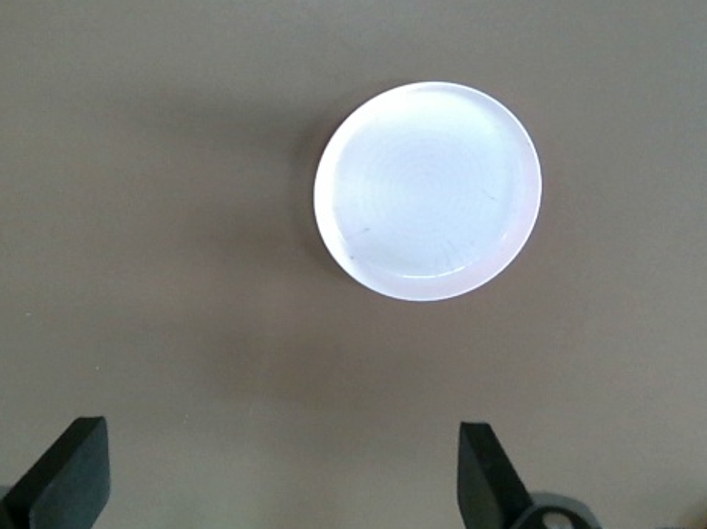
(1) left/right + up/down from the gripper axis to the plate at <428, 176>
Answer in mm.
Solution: 96 millimeters right; 56 millimeters up.
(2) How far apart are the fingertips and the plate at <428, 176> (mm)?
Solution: 355 millimeters.
